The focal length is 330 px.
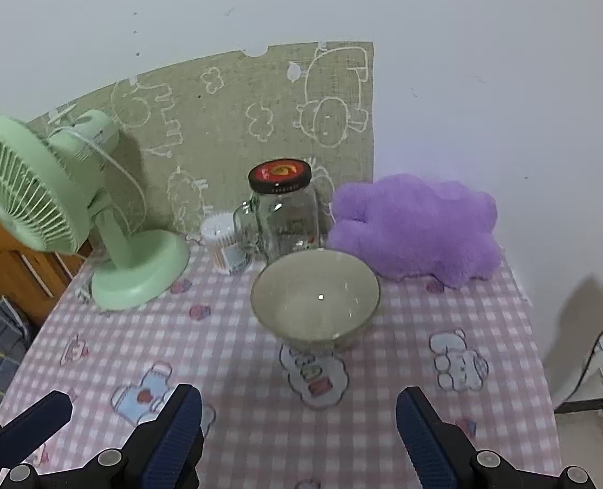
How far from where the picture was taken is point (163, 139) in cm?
44.9

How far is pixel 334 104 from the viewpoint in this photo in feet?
1.291

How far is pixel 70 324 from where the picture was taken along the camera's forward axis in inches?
16.08

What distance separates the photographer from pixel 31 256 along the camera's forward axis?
0.611 meters

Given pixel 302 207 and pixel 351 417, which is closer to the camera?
pixel 351 417

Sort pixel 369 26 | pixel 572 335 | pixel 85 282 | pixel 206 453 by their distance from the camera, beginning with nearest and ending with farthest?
pixel 206 453, pixel 369 26, pixel 85 282, pixel 572 335

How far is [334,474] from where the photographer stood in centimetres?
23.4

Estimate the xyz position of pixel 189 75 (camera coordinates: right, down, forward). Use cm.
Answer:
(-14.4, -23.1, 38.6)

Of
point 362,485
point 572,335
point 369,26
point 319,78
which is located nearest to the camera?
point 362,485

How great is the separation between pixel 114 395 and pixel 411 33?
540 millimetres

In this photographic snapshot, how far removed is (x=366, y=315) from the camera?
297 mm

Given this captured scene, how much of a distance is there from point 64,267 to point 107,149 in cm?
46.1

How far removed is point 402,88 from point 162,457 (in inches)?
16.50

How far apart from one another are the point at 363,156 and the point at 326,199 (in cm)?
8.6

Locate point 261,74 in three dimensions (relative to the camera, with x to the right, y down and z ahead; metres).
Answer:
(-0.048, -0.216, 0.380)

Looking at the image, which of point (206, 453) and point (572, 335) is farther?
point (572, 335)

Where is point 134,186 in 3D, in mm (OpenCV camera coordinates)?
(-274, -106, 504)

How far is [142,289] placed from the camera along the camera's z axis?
427 millimetres

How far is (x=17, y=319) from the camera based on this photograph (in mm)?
734

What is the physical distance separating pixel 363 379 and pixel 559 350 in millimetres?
641

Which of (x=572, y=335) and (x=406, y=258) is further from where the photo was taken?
(x=572, y=335)

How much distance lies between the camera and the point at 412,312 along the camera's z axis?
369 mm

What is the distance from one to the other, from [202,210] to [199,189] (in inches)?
1.59
